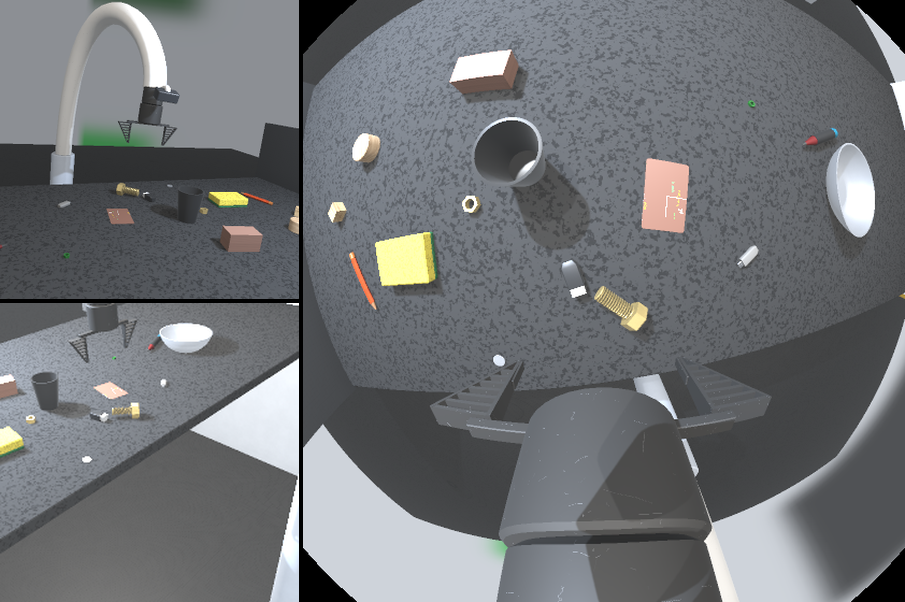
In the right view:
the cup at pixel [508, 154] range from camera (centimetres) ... 22
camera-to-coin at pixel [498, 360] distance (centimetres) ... 32
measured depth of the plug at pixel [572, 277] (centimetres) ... 27
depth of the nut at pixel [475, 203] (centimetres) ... 24
